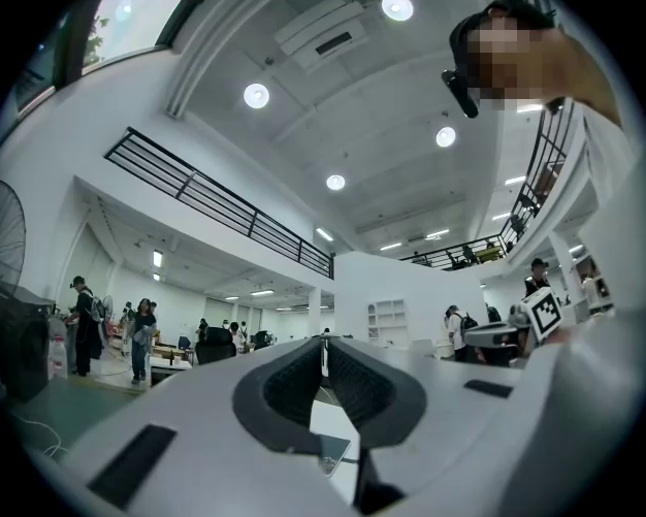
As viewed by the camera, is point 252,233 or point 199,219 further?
point 252,233

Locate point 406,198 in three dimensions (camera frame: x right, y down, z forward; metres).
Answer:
(3.334, -2.415, 5.574)

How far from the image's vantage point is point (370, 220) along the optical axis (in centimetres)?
697.6

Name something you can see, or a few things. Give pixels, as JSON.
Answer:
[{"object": "notebook", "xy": [329, 451]}]

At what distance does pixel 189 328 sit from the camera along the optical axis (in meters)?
4.88

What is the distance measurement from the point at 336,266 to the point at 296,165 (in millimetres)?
3734

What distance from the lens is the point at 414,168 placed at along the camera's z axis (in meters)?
4.37

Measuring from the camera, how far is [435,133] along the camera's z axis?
10.277 ft

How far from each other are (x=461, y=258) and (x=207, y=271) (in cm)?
873.5

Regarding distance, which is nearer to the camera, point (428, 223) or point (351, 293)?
point (351, 293)

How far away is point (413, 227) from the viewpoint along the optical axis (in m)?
6.99

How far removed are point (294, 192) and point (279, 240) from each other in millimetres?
1721

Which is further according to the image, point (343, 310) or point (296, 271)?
point (343, 310)

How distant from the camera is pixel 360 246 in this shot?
7989 millimetres

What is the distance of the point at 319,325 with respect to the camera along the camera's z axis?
390.7 cm

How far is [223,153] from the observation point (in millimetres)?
2925

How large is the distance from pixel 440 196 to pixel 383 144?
3.28 metres

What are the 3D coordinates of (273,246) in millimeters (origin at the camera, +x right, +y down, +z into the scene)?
(-1222, -310, 3754)
